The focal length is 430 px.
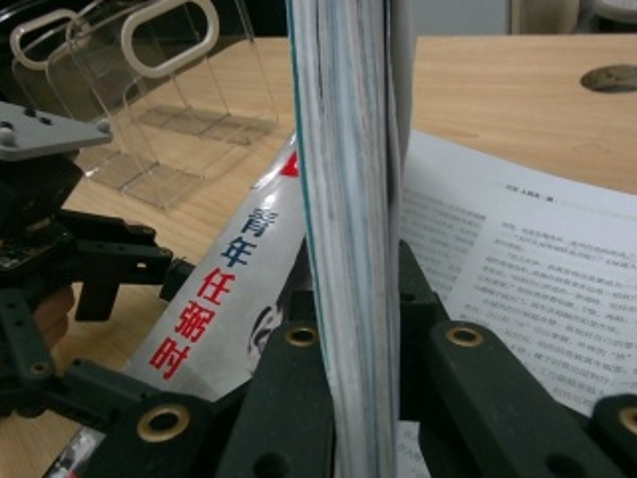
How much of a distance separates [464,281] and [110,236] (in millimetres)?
195

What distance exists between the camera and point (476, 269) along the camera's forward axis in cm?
22.2

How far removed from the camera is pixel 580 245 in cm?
21.7

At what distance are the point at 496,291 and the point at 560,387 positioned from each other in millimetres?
53

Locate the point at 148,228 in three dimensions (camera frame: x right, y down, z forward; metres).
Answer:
(-0.102, -0.007, 0.261)

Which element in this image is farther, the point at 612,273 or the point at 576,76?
the point at 576,76

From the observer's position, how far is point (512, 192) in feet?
0.849

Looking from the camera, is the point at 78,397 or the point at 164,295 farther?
the point at 164,295

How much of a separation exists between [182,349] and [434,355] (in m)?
0.156

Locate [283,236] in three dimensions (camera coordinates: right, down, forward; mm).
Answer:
(-17, -1, 211)

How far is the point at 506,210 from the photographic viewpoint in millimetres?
249

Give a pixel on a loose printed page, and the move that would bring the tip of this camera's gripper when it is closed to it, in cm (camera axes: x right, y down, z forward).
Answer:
[560,289], offset (10.3, 1.7, 8.8)

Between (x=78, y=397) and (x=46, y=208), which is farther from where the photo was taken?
(x=46, y=208)

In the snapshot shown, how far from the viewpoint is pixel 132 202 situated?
0.379m

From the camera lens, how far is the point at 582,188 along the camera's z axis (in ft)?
0.808

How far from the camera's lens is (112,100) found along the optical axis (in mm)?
315

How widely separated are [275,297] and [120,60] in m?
0.224

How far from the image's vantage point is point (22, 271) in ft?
0.602
